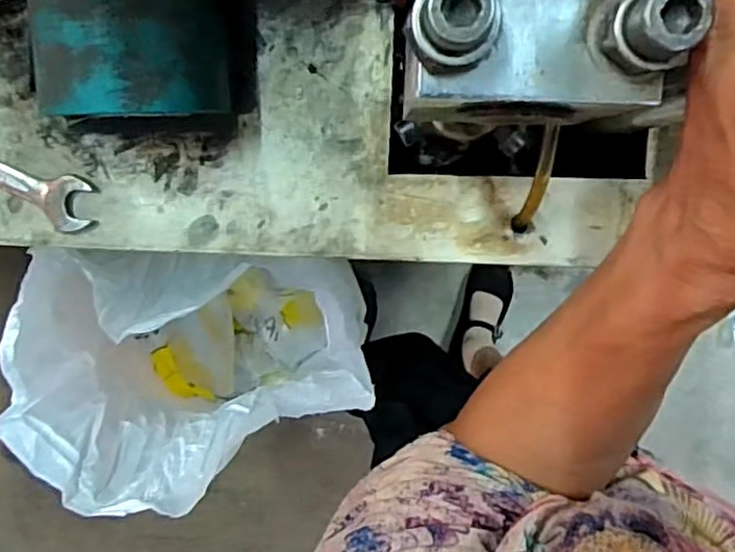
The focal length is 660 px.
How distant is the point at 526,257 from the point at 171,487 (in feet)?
1.409

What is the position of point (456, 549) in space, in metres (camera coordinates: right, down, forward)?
(0.038, 0.117, 0.283)

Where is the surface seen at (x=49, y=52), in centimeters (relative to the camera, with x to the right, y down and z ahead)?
(-15.4, -10.8, 31.9)

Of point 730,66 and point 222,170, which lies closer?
point 730,66

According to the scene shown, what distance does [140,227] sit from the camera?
407mm

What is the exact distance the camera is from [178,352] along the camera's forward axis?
1009 mm

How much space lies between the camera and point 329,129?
1.332 feet

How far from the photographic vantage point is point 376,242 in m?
0.411

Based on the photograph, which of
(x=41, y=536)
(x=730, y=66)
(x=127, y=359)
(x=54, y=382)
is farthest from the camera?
(x=41, y=536)

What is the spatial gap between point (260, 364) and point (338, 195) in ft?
2.418

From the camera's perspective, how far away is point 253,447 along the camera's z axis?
1.384 meters

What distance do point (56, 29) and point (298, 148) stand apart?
5.78 inches

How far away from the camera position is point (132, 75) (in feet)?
1.051

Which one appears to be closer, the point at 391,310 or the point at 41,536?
the point at 391,310

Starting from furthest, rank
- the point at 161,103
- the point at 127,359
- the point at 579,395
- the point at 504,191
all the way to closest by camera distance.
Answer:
the point at 127,359, the point at 504,191, the point at 161,103, the point at 579,395

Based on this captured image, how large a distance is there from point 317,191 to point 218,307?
61.5 cm

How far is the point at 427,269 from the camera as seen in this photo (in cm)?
133.6

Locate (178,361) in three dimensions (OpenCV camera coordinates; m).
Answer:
(-0.293, 0.133, 1.016)

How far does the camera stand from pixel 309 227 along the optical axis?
16.13 inches

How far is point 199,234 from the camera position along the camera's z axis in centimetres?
41.0

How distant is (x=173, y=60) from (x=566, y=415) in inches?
9.89

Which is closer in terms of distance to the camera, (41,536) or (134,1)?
(134,1)

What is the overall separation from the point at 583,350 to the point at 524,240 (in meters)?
0.151
